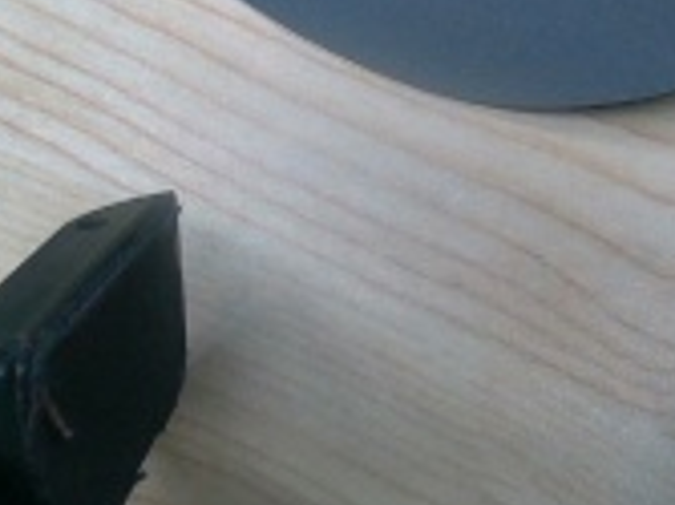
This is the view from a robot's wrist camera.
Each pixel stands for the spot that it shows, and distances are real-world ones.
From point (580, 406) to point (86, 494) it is 56 mm.
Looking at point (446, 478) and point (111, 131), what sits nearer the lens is point (446, 478).
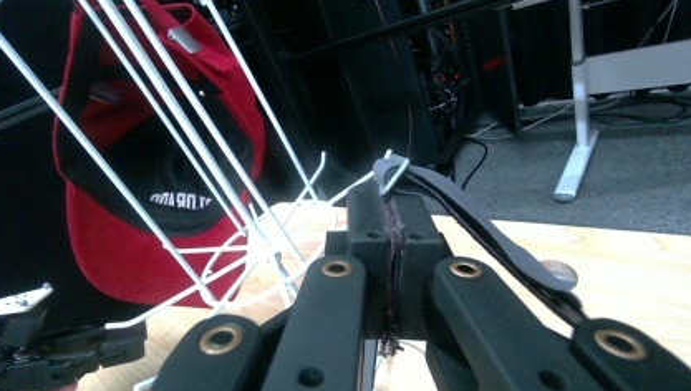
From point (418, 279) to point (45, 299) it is 423 mm.
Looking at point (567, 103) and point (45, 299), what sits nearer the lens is point (45, 299).
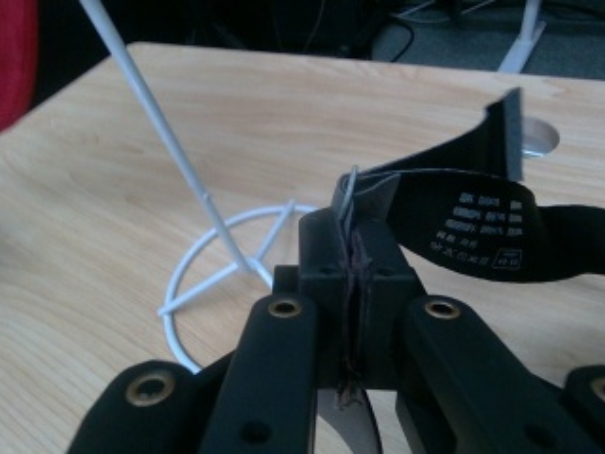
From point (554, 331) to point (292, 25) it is 1579 mm.
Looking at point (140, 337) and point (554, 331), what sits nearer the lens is point (554, 331).
